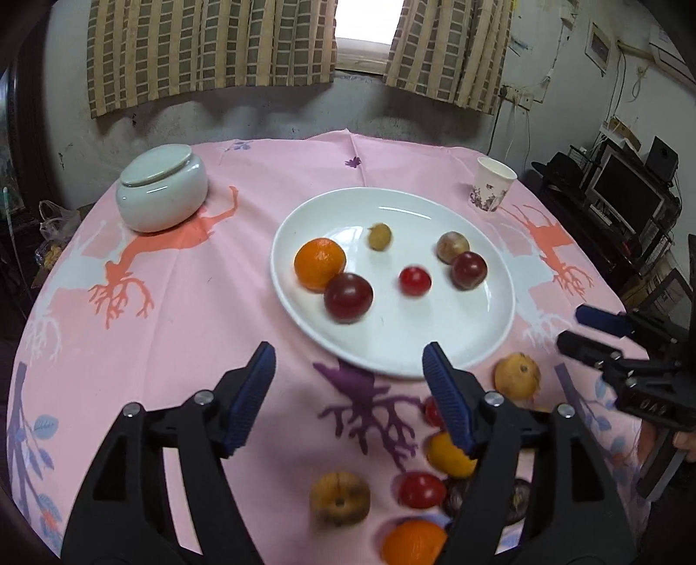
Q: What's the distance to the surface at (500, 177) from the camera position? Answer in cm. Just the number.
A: 33.9
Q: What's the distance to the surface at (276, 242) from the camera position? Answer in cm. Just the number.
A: 24.7
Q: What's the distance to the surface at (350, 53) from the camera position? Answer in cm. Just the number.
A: 68.7
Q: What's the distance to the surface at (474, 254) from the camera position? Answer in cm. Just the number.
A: 25.8
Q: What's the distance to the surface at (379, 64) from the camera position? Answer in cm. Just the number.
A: 72.0
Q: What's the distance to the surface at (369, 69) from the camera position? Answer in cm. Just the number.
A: 73.0
